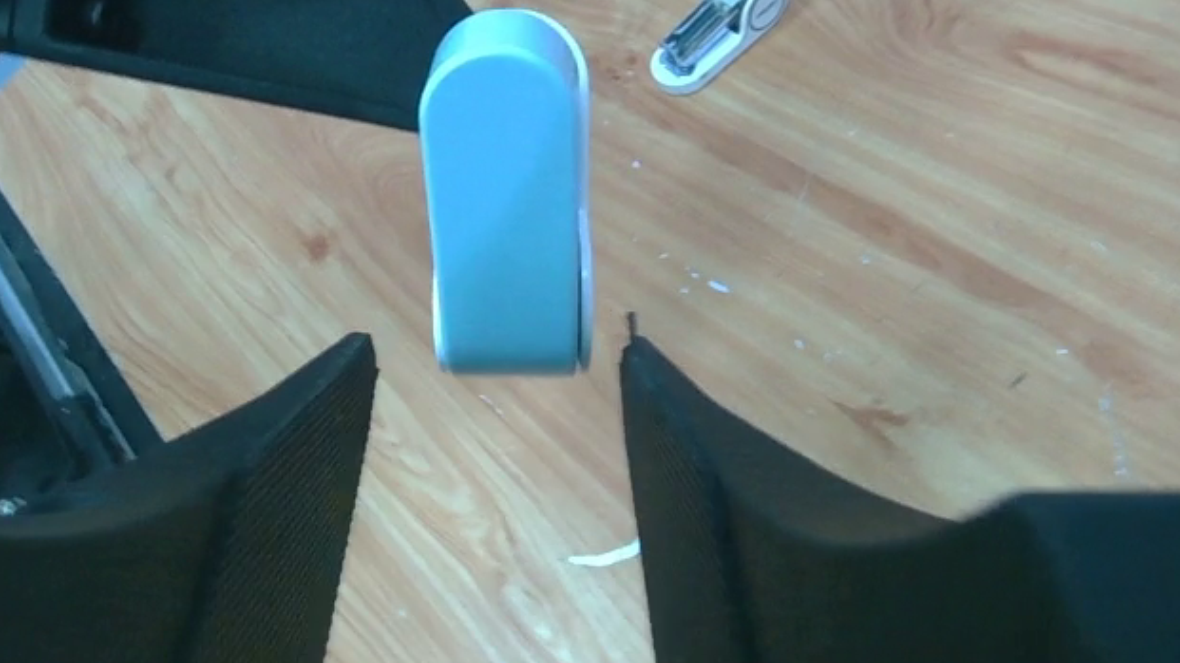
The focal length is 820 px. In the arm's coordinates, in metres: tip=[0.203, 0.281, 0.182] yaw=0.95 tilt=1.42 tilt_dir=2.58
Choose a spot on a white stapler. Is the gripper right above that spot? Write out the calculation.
White stapler: pixel (740, 8)
Where the gripper would land: (496, 353)
Error right in the image ≈ 0.049 m
Error up in the image ≈ 0.208 m
Image right, in the arm's axes = (cos(yaw), sin(yaw)) = (cos(0.95), sin(0.95)) = (0.582, 0.813)
Image up, in the arm's axes = (-sin(yaw), cos(yaw)) = (-0.813, 0.582)
Move = error right × image right + error up × image up = 0.049 × (0.582, 0.813) + 0.208 × (-0.813, 0.582) = (-0.141, 0.161) m
Goal = tip + move = (0.203, 0.281) + (-0.141, 0.161) = (0.062, 0.442) m
Length of the move = √((-0.141)² + 0.161²) = 0.214 m
Lined up (within 0.02 m)? 0.214 ≥ 0.02, so no
